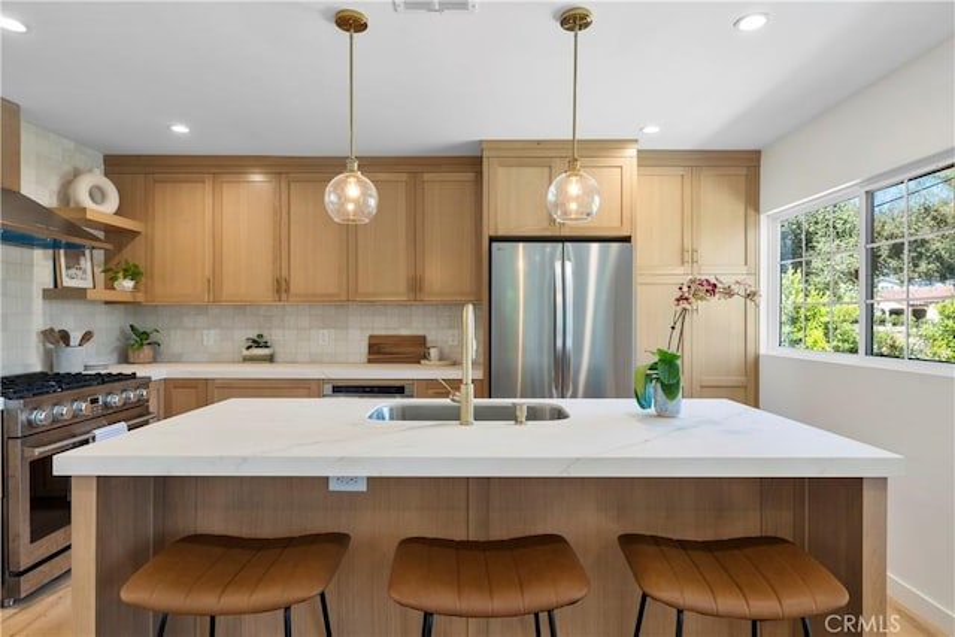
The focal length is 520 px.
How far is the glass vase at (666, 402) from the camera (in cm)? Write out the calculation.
Opposite edges: (658, 382), (658, 416)
Physical size: about 11.6 cm
Apparent size = 416 - 382 = 34 px
Distance from the camera = focal length * physical size / apparent size = 520 * 11.6 / 34 = 177.4 cm
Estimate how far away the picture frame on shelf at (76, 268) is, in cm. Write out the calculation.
Opposite edges: (76, 247), (76, 288)
Physical size: about 26.5 cm
Apparent size = 288 - 247 = 41 px
Distance from the camera = focal length * physical size / apparent size = 520 * 26.5 / 41 = 336.1 cm
